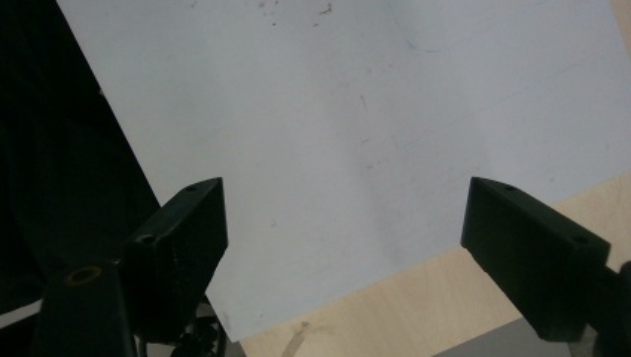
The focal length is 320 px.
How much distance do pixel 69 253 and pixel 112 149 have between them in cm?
15.5

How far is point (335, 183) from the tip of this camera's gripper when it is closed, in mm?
225

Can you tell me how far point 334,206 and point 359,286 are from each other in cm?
9.2

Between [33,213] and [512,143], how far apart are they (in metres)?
0.594

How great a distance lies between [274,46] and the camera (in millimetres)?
323

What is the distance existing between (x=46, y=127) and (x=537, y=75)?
60.4cm

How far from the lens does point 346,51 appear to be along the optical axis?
32.4cm

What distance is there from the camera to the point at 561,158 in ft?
1.104

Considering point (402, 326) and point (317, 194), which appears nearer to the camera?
point (317, 194)

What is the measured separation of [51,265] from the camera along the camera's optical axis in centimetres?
43.9

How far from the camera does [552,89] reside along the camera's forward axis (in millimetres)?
329

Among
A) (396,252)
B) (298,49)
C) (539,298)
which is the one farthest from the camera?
(396,252)

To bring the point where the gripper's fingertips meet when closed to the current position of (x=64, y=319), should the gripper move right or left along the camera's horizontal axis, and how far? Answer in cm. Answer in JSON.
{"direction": "left", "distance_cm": 4.9}

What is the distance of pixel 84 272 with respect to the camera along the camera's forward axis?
63 millimetres

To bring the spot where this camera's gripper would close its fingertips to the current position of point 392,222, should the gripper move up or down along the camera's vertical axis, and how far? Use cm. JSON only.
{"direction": "down", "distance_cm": 4.0}

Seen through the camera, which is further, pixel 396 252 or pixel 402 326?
pixel 402 326

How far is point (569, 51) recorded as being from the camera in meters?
0.326

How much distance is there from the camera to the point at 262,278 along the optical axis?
1.139ft

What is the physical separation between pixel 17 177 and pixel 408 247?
0.503 meters

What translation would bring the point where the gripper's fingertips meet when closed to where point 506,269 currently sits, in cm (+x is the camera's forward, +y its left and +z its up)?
(-2.9, -4.1, -1.7)

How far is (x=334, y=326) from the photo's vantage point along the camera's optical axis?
368 millimetres

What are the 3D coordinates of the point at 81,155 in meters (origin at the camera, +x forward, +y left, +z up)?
(0.440, 0.320, 0.031)

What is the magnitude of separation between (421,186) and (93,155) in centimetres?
43.2

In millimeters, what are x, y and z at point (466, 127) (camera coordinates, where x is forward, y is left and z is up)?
(332, -156, 53)

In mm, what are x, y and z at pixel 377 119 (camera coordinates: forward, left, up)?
(331, -64, 60)

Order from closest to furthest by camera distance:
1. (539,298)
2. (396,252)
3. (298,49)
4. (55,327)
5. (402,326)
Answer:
(55,327) < (539,298) < (298,49) < (396,252) < (402,326)

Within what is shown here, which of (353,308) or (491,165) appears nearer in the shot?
(491,165)
